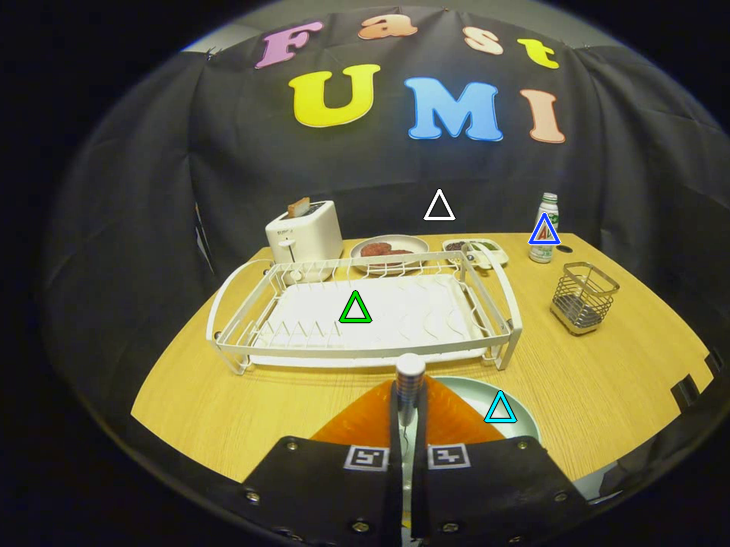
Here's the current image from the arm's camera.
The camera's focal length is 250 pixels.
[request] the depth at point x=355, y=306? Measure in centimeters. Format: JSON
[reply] {"answer_cm": 43.6}
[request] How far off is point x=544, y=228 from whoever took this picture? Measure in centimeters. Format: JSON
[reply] {"answer_cm": 46.2}
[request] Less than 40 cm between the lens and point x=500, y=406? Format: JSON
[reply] {"answer": true}
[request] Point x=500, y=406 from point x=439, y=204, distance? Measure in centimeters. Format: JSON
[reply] {"answer_cm": 77.6}
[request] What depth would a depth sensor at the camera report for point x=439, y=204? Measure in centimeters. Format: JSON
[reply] {"answer_cm": 82.2}
